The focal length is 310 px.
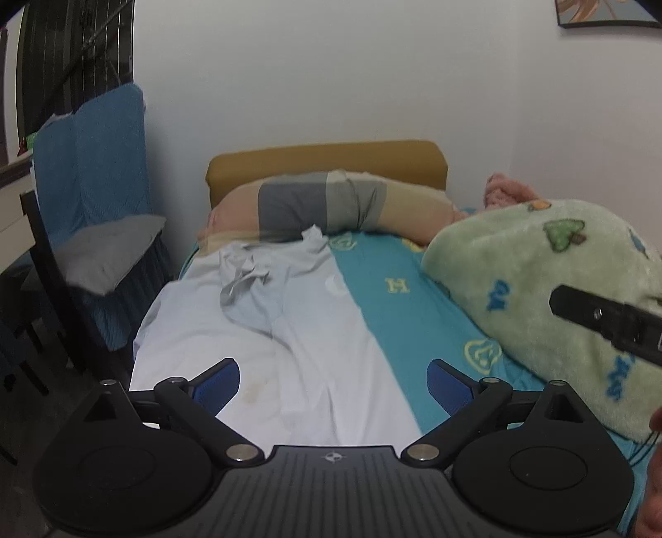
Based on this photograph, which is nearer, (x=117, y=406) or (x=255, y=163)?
(x=117, y=406)

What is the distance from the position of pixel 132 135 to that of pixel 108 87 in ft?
1.66

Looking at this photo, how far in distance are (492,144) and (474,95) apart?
219mm

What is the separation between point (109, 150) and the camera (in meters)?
0.78

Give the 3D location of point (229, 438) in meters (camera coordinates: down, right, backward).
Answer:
(0.036, -0.025, -0.065)

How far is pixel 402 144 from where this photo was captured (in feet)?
3.31

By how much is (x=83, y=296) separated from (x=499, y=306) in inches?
37.10

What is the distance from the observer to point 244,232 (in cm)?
68.6

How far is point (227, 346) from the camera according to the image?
0.42 metres

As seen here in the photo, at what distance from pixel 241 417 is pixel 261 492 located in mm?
311

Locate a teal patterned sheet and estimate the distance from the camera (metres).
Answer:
[397,306], 0.512 metres

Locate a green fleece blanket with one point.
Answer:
(547, 288)

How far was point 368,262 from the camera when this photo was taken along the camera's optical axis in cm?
64.3

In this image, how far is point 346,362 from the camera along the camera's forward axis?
0.40 meters

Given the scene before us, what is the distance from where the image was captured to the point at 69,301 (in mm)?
575

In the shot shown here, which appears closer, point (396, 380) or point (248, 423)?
point (248, 423)

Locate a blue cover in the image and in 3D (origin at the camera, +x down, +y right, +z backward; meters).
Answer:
(91, 174), at (-0.417, -0.894, -0.818)

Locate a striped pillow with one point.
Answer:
(331, 207)

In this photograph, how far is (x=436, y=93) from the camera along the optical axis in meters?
0.95

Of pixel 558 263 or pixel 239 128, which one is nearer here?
pixel 558 263

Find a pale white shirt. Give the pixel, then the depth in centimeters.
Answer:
[290, 339], 42.1 centimeters

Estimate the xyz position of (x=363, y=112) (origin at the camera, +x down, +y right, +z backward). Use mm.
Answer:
(-634, 109, -988)
